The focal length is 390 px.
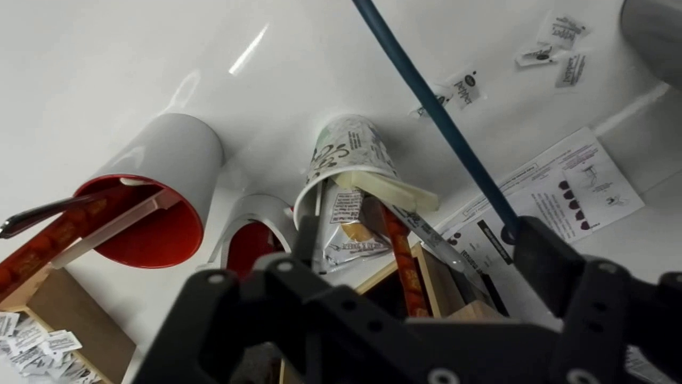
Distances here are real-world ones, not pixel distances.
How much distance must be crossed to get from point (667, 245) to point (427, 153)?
329 mm

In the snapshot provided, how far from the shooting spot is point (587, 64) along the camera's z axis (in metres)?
0.34

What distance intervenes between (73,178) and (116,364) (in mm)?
266

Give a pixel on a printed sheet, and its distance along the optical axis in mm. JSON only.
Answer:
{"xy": [602, 192], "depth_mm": 414}

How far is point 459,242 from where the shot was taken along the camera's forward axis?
1.449 feet

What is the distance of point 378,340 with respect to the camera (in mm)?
81

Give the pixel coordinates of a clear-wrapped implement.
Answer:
[434, 240]

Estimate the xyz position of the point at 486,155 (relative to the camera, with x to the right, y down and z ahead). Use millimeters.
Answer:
(142, -37, 388)

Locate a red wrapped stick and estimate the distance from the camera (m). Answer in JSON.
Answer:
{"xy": [403, 256], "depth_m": 0.262}

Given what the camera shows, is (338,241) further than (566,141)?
No

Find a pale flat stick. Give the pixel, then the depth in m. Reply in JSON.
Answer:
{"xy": [395, 189], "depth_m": 0.217}

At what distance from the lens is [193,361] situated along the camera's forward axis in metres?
0.08

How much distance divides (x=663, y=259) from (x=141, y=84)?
608 mm

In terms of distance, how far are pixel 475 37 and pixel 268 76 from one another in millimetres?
175

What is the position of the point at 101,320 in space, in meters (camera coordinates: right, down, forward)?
(-0.305, 0.161, 0.493)

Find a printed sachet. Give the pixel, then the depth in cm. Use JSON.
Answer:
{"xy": [343, 213], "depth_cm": 28.9}

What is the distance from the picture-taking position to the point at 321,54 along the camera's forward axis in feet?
1.06

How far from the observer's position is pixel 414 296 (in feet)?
0.82

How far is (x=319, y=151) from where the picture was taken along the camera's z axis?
314mm

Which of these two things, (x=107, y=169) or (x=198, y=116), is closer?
(x=107, y=169)

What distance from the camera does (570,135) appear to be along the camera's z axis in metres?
0.38
